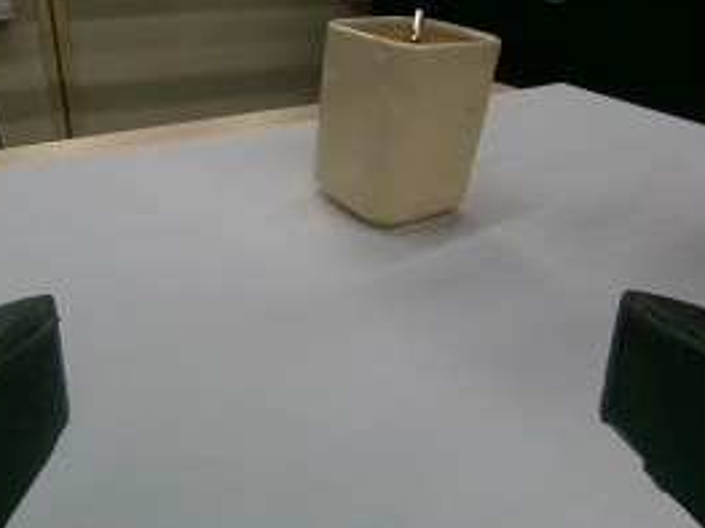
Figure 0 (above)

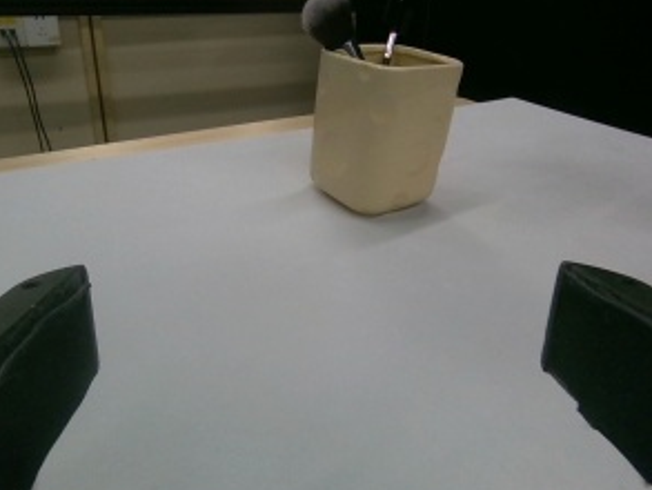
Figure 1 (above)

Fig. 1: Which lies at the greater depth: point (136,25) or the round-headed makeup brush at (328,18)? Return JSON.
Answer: {"result": "point (136,25)"}
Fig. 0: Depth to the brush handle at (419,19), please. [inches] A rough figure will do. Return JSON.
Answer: {"result_in": 15}
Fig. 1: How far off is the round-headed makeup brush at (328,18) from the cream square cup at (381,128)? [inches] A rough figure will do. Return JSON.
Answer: {"result_in": 3}
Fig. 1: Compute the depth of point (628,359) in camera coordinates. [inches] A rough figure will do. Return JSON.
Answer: {"result_in": 3}
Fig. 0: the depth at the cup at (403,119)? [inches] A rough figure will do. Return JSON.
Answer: {"result_in": 13}
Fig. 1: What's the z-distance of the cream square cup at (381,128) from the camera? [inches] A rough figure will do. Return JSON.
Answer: {"result_in": 13}
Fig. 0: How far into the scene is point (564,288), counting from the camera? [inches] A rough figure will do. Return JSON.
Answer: {"result_in": 13}
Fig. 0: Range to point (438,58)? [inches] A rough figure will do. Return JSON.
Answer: {"result_in": 12}
